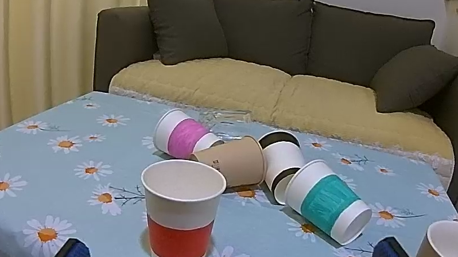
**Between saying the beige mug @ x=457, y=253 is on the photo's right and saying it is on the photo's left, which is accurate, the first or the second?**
the first

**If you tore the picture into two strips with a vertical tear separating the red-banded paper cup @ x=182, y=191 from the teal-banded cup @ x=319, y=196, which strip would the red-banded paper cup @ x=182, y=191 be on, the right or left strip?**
left

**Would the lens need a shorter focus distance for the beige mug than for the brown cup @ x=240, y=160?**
yes

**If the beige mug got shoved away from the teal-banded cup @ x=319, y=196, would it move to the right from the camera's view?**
yes

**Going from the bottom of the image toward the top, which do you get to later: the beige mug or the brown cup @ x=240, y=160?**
the brown cup

